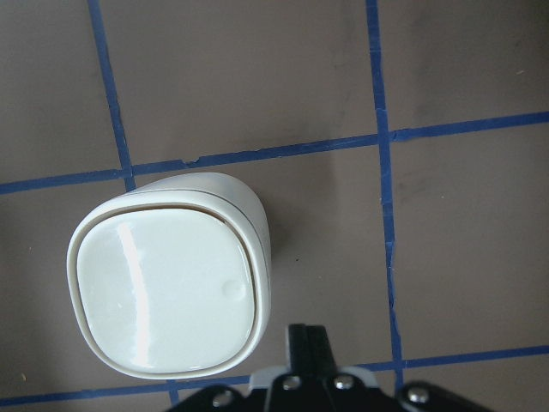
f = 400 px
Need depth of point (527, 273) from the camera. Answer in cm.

39.3 centimeters

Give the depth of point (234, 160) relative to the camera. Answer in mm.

374 millimeters

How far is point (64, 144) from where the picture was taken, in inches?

14.6 inches

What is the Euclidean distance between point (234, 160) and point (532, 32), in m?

0.286 meters

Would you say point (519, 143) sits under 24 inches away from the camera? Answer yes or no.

yes

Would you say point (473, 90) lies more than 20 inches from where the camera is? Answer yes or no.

no

